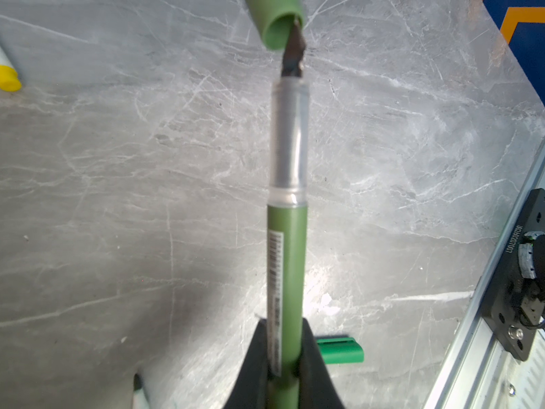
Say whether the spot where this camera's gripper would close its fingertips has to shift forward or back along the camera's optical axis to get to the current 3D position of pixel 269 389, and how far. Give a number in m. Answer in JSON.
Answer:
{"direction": "back", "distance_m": 0.034}

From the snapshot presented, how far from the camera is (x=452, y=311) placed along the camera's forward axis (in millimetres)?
208

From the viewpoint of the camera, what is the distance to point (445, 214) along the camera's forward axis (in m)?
0.22

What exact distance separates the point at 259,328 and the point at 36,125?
0.16 meters

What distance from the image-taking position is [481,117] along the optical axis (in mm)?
272

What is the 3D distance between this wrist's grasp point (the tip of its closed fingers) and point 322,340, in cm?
8.2

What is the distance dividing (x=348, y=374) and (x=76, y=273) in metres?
0.18

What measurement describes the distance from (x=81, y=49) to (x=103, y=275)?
12.8 cm

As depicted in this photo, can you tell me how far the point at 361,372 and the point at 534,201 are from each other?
303 millimetres

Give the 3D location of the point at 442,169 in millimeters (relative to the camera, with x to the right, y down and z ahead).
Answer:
(181, -35, 233)

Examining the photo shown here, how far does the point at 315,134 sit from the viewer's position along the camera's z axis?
0.620ft

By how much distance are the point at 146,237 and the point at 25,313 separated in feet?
0.20

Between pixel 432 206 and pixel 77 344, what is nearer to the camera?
pixel 77 344

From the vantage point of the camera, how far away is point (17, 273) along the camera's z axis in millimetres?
120

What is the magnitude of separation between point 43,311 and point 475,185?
374 millimetres

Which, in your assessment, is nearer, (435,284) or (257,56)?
(257,56)

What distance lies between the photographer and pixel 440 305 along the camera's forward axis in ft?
0.67

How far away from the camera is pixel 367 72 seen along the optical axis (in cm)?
21.9

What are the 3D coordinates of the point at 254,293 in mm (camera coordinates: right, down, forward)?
(-12, 55, 154)

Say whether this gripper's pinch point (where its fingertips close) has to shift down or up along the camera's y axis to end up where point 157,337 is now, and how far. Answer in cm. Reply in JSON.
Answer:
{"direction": "down", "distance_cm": 2.1}

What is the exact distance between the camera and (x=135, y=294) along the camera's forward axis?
134 mm

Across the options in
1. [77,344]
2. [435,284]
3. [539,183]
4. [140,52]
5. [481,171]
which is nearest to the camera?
[77,344]

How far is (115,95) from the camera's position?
0.480ft

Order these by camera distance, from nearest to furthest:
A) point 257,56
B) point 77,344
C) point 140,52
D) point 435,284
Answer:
point 77,344, point 140,52, point 257,56, point 435,284

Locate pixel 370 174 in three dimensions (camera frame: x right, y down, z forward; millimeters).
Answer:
(88, -25, 201)

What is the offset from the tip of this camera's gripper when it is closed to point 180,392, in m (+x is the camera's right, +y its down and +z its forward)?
(-0.057, 0.050, 0.037)

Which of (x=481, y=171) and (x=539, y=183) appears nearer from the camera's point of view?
(x=481, y=171)
